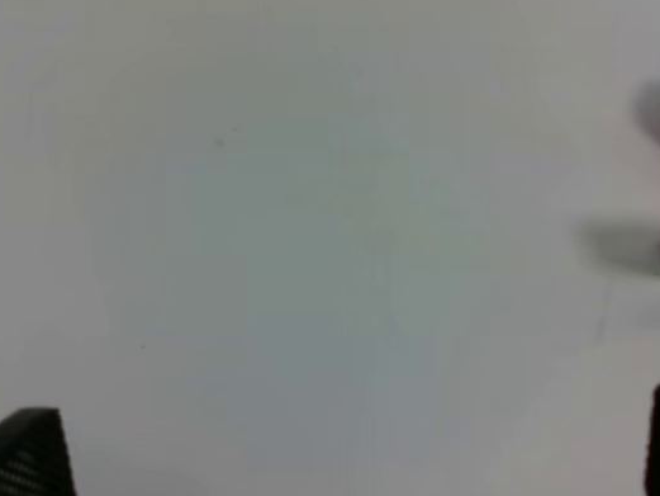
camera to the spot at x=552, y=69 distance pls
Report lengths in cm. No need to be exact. 50 centimeters.
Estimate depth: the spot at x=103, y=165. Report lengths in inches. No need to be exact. 19 inches.
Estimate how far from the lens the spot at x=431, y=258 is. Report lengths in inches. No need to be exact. 17 inches.
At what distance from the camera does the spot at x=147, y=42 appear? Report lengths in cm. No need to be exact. 53 centimeters.
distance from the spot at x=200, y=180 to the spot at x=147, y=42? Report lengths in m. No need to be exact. 0.13 meters.
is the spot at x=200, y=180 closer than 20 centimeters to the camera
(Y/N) N.
